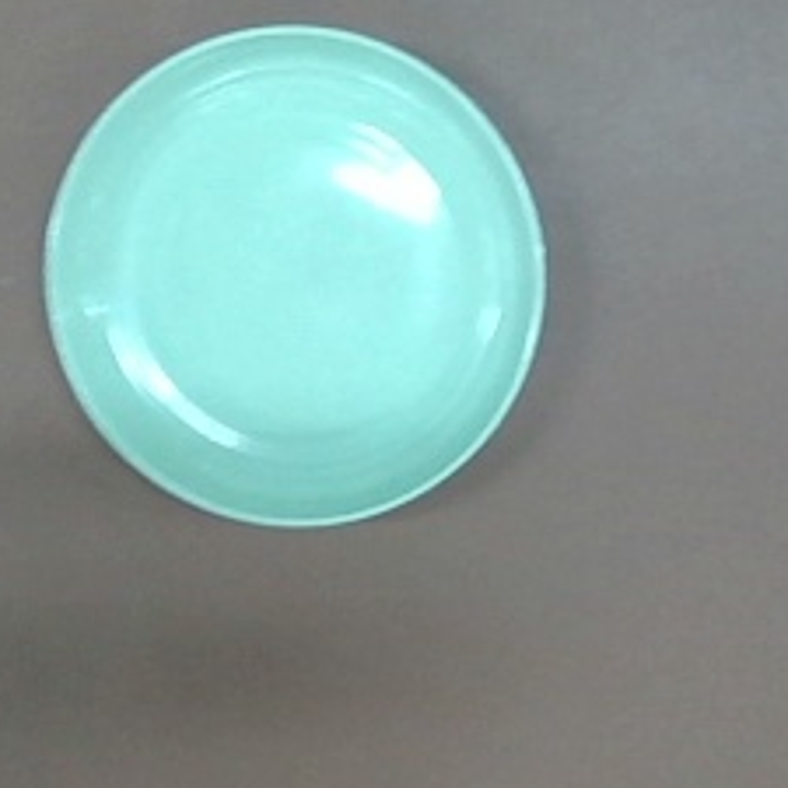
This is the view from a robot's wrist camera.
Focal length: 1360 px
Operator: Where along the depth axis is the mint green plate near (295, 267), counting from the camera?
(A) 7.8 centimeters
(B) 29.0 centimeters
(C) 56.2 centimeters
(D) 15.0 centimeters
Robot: C
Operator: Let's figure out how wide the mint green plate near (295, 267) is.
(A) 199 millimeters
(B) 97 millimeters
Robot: A
